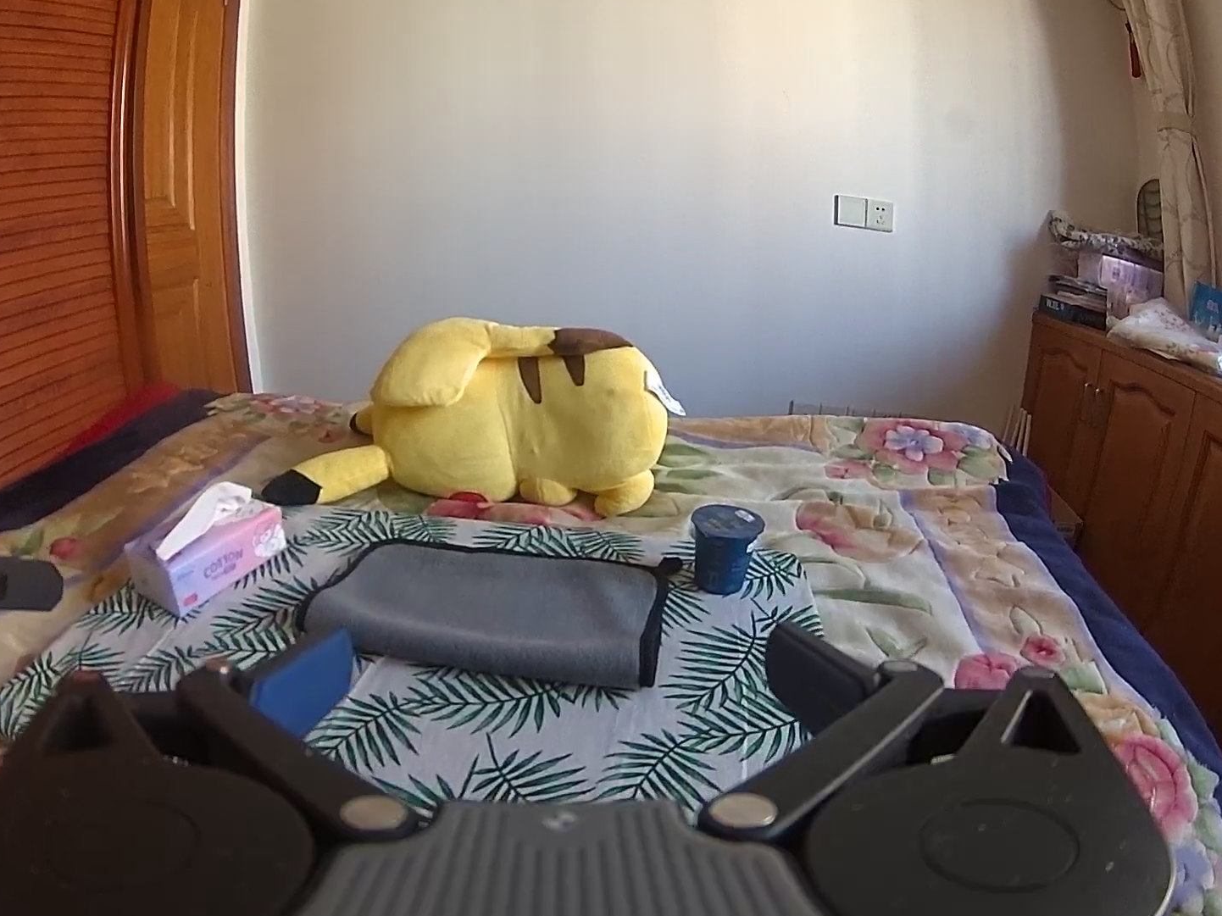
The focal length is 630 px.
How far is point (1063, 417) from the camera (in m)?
1.277
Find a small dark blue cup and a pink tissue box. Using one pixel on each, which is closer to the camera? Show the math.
Small dark blue cup: at (725, 531), depth ≈ 54.8 cm
Pink tissue box: at (179, 581), depth ≈ 48.9 cm
Compare the depths: 48.9 < 54.8
Answer: pink tissue box
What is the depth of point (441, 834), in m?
0.053
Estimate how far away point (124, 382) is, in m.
0.904
